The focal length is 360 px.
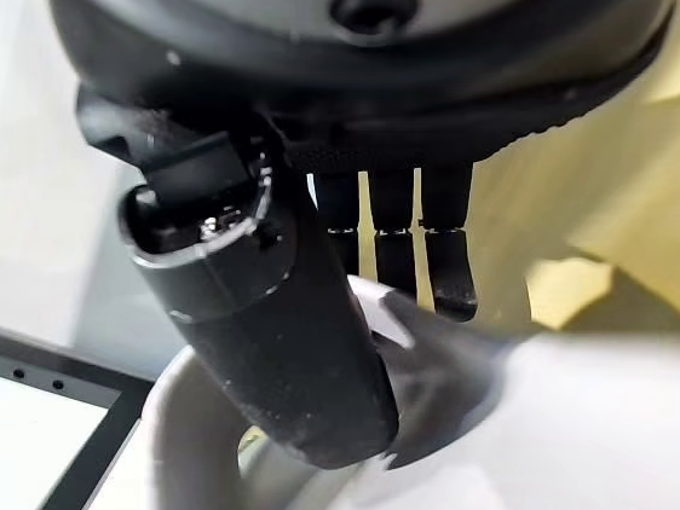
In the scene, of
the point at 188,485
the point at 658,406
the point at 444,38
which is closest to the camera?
the point at 444,38

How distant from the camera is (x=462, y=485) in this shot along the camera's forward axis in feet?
0.248

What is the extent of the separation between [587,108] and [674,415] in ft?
0.192

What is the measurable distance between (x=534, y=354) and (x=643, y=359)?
0.021m

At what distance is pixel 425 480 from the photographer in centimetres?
8.3

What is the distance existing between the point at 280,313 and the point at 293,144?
29 mm

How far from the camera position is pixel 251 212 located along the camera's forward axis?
2.25 inches

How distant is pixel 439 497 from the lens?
78 millimetres

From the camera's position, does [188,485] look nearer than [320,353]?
No

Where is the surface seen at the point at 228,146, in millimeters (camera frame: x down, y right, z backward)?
(-16, -17, -54)

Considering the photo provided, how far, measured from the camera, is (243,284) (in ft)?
0.190

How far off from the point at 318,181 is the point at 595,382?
0.092m

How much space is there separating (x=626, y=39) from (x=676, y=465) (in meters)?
0.076

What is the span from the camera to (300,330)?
0.066m

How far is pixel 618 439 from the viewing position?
0.067 metres

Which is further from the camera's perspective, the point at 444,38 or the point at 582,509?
the point at 582,509

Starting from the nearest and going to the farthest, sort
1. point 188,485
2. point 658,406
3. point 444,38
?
point 444,38, point 658,406, point 188,485

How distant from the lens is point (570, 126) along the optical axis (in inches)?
8.18

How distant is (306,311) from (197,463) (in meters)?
0.100

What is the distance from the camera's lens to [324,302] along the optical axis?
66mm

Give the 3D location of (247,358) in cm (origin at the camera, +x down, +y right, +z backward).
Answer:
(1.9, -1.7, -6.6)

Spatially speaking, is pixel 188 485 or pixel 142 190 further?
pixel 188 485

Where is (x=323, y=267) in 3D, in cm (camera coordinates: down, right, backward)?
(0.2, -0.3, -6.5)
